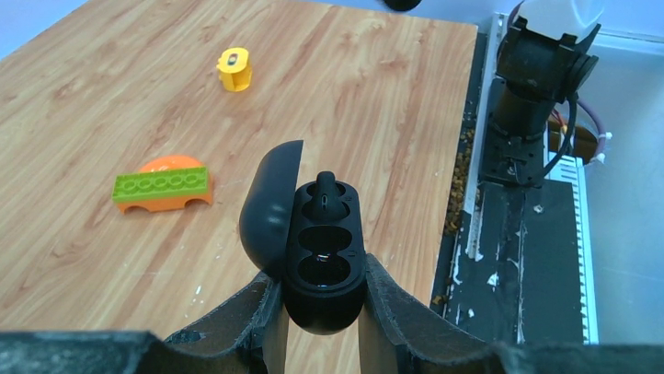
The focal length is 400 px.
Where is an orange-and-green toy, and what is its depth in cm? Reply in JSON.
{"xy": [171, 182], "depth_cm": 41.8}
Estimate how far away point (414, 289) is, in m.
0.375
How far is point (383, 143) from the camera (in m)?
0.497
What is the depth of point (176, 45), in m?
0.639
